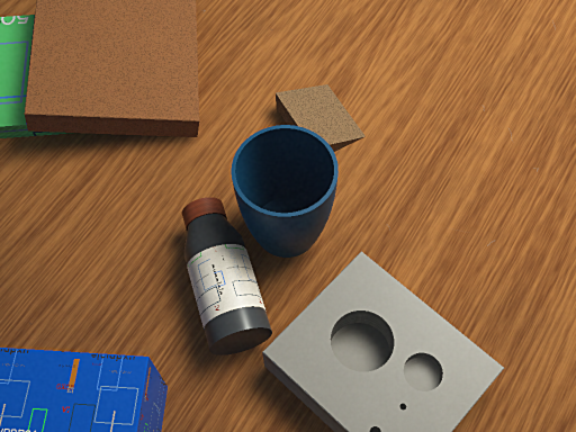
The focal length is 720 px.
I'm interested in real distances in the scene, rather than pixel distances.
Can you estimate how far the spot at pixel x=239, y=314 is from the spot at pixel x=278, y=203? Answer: Roughly 10.8 centimeters.
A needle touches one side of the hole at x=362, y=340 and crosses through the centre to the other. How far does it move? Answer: Roughly 4.1 centimeters.
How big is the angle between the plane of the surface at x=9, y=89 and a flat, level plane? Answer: Roughly 0°.
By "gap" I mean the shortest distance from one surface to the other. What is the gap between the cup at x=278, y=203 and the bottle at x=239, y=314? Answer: Roughly 0.7 centimeters.
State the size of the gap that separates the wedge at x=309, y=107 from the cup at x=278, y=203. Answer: Roughly 3.3 centimeters.
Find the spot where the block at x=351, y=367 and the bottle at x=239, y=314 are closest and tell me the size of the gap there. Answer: Roughly 0.7 centimeters.
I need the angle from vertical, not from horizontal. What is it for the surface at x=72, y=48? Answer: Roughly 79°.
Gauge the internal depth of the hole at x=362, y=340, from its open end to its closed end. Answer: Roughly 2.5 centimeters.
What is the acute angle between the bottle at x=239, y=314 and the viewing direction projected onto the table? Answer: Roughly 16°.
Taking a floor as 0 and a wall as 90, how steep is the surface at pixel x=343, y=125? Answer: Roughly 23°.
